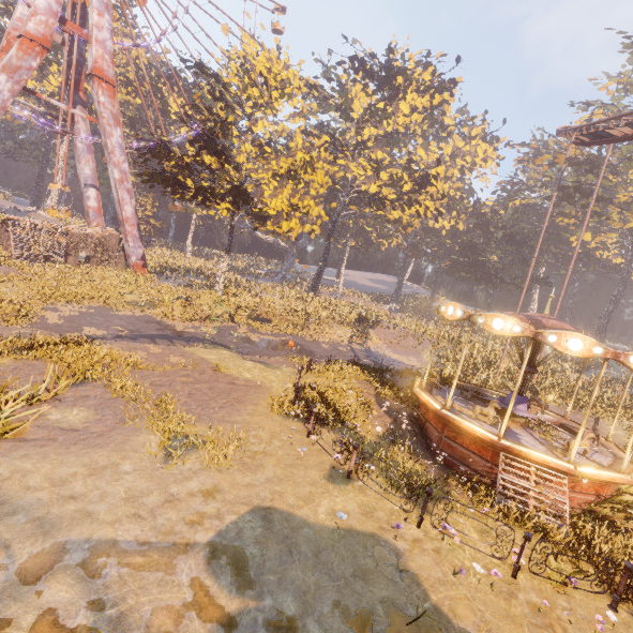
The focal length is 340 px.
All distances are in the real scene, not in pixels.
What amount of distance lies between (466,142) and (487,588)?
6425cm

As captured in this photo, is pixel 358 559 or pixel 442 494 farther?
pixel 442 494

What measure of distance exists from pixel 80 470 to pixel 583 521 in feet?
45.5

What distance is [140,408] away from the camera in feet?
31.9

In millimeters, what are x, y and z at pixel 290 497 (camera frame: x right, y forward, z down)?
(-585, 7939, 4118)

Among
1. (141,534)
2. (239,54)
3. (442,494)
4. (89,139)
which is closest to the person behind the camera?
(141,534)

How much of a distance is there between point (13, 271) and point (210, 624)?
27.0 metres

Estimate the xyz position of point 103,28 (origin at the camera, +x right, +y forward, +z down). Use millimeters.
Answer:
(-16377, 25766, -22171)

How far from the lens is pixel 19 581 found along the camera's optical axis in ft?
16.1

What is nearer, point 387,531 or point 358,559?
point 358,559

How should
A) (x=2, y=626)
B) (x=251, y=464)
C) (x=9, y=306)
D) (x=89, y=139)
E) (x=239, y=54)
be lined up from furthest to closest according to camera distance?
(x=89, y=139), (x=239, y=54), (x=9, y=306), (x=251, y=464), (x=2, y=626)

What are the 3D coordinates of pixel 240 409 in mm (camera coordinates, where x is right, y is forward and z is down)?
(-2526, 11493, 3083)

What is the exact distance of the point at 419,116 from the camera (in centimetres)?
3965

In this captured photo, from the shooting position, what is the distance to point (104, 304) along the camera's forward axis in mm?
22121

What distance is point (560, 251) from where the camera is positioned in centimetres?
5779

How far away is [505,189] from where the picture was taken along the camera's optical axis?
200 ft

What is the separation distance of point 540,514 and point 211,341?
55.0ft

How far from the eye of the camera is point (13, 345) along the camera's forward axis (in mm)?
11769

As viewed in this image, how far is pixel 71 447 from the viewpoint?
7.60 m

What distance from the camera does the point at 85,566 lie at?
5281 millimetres

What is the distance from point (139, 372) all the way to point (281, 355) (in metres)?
9.71

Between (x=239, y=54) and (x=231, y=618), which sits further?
(x=239, y=54)

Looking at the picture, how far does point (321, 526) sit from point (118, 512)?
3913mm
